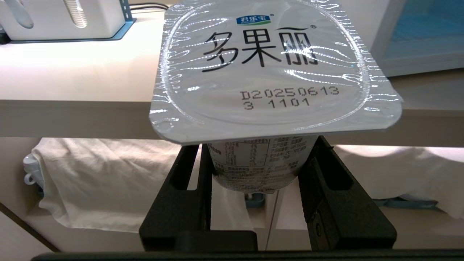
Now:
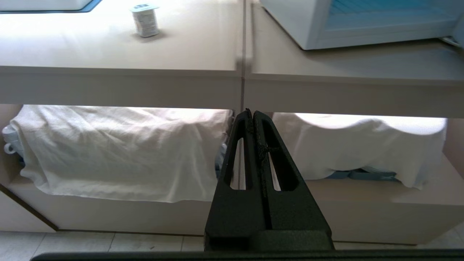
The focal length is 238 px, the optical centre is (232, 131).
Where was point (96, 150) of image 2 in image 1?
[120, 180]
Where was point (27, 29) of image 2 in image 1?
[60, 59]
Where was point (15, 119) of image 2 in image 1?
[36, 147]
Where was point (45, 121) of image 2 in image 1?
[67, 150]
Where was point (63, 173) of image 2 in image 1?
[83, 204]
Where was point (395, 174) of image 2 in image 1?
[436, 202]
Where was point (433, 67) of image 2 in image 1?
out of view
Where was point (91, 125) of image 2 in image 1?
[115, 154]
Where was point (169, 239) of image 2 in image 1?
out of view
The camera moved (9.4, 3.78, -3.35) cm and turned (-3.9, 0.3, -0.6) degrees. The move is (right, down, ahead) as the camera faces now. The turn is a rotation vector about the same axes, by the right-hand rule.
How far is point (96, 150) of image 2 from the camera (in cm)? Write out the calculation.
In image 1: (120, 180)
Lens distortion: small
Without the rotation = (120, 180) rotated by (3.9, -0.3, 0.6) degrees = (119, 162)
Shift in x = 119 - 96 = 23 px
Pixels from centre = 119 - 232 = -113 px
Depth = (focal length * move right - pixels from centre * move ahead) / shift = (238 * 9.4 - (-113) * (-3.35)) / 23 = (2237.2 - 378.55) / 23 = 1858.65 / 23 = 80.8 cm
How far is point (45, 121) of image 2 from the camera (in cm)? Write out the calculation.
In image 1: (67, 150)
Lens distortion: small
Without the rotation = (67, 150) rotated by (3.9, -0.3, 0.6) degrees = (66, 132)
Shift in x = 66 - 45 = 21 px
Pixels from centre = 66 - 232 = -166 px
Depth = (focal length * move right - pixels from centre * move ahead) / shift = (238 * 9.4 - (-166) * (-3.35)) / 21 = (2237.2 - 556.1) / 21 = 1681.1 / 21 = 80.1 cm
